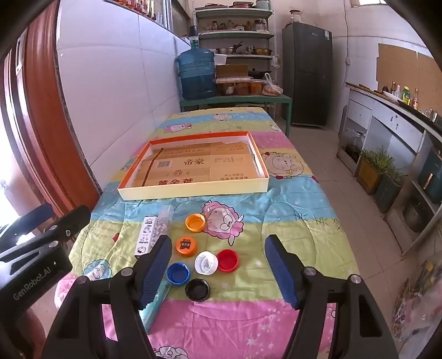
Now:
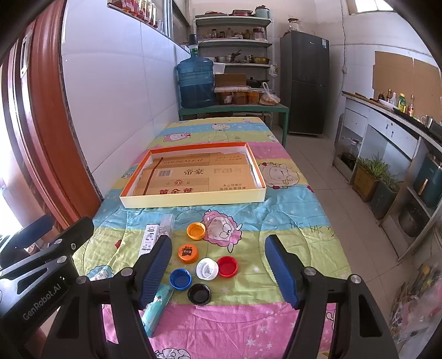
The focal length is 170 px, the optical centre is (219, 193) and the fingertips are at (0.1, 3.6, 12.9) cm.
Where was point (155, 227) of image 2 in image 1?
[153, 219]
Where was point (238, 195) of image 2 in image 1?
[240, 185]
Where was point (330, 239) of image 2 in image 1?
[336, 232]
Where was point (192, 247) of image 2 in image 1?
[191, 240]
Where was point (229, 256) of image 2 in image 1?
[230, 249]
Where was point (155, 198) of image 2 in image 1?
[154, 190]
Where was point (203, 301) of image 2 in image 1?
[201, 297]
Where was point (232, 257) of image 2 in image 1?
[232, 250]
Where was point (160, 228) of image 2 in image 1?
[158, 220]
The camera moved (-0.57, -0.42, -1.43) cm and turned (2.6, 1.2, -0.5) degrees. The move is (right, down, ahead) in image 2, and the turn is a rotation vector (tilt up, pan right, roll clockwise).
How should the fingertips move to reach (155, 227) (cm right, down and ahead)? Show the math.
In image 1: (153, 219)
Lens distortion: small
With the camera's turn undone = (153, 219) rotated by (-2.6, -1.2, 0.5) degrees = (148, 227)
Disparity in x = 148 - 155 = -7 px, too small to triangulate
Depth by eye ≈ 28.1 cm
Right of the camera ≈ -11.2 cm
Down from the camera ≈ 6.1 cm
From the fingertips = (right, down, depth) - fingertips = (-11.2, 6.1, 28.1) - (0.1, 3.6, 12.9) = (-11.3, 2.5, 15.2) cm
If I closed now, would that point be between the fingertips? no
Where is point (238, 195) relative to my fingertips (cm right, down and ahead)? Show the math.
In image 1: (240, 185)
Lens distortion: small
With the camera's turn undone = (240, 185) rotated by (-2.6, -1.2, 0.5) degrees = (236, 193)
Disparity in x = 236 - 238 = -2 px, too small to triangulate
Depth by eye ≈ 31.9 cm
Right of the camera = (x - centre x) · depth / focal length = (238 - 219) · 31.9 / 170 = 3.6 cm
Down from the camera = (y - centre y) · depth / focal length = (195 - 193) · 31.9 / 170 = 0.4 cm
From the fingertips = (right, down, depth) - fingertips = (3.6, 0.4, 31.9) - (0.1, 3.6, 12.9) = (3.5, -3.2, 19.0) cm
If I closed now, would that point be between the fingertips? no
